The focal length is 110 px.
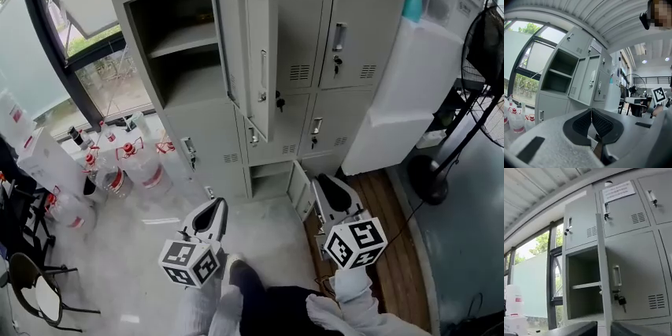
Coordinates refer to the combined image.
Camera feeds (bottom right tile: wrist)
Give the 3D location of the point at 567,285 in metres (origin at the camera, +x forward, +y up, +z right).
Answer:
(0.661, -0.209, -0.134)

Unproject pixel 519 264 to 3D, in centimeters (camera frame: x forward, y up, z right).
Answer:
(255.8, -25.5, -176.4)

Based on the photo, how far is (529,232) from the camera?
97.54 inches

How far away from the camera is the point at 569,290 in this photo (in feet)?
2.17

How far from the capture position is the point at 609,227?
631 millimetres

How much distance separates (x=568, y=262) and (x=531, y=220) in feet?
6.34

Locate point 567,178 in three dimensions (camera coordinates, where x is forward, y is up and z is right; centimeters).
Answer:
(175.4, 127.2, -37.7)

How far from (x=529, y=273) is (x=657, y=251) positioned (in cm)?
238.3

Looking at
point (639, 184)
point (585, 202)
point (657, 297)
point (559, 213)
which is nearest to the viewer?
point (657, 297)

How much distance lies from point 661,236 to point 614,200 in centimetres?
39.6

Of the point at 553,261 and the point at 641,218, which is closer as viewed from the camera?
the point at 641,218

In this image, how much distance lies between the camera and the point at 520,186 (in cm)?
172.4

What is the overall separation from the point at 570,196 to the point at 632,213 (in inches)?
58.79

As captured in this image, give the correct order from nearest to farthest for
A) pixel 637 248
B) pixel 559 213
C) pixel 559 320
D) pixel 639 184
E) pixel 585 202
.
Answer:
pixel 637 248
pixel 639 184
pixel 585 202
pixel 559 320
pixel 559 213

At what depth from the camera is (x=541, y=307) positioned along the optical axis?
5.609 ft

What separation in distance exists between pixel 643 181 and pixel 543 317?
2.21 m

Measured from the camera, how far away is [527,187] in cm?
178.8

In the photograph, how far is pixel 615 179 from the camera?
1.44m

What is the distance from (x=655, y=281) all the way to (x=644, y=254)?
0.468ft

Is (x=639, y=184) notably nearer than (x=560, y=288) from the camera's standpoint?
Yes

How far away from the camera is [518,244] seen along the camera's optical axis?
288.1 centimetres

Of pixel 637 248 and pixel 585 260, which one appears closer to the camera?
pixel 637 248

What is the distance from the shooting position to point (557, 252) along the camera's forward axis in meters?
1.86
